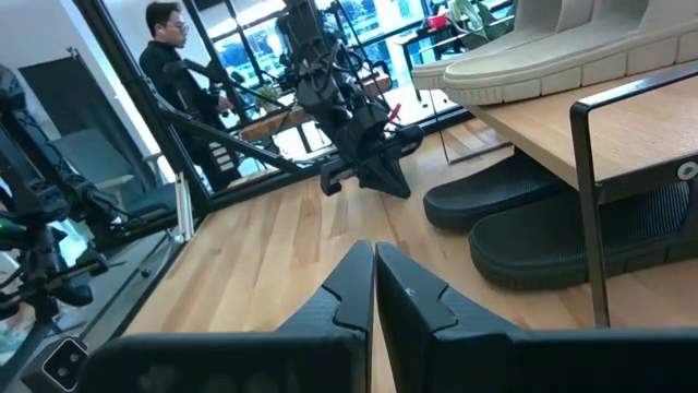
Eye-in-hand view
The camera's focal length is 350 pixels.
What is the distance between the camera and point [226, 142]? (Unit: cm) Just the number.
70.3
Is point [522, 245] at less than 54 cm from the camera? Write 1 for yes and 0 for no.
1
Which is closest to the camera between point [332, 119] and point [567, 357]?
point [567, 357]
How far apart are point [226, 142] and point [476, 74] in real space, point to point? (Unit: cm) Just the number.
56.1
